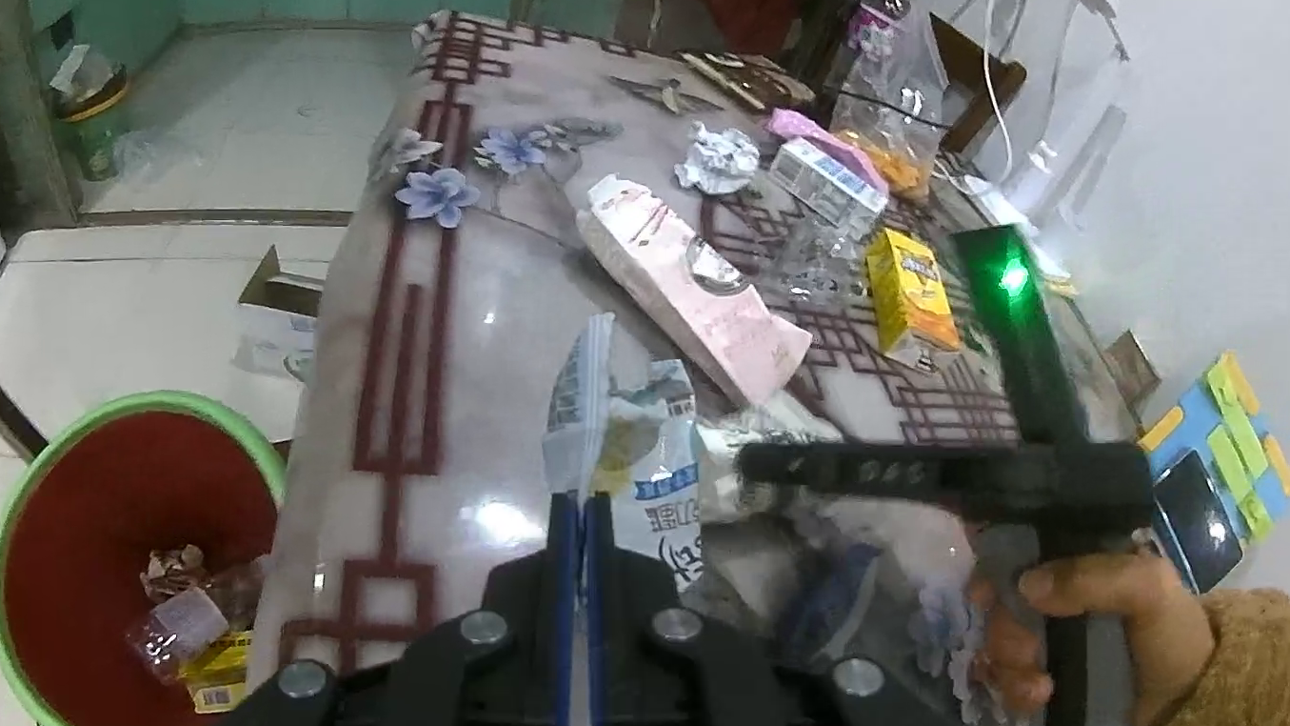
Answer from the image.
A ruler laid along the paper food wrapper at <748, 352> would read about 15.4 cm.
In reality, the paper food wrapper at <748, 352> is 5.4 cm wide.
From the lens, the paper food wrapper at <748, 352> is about 31.8 cm away.
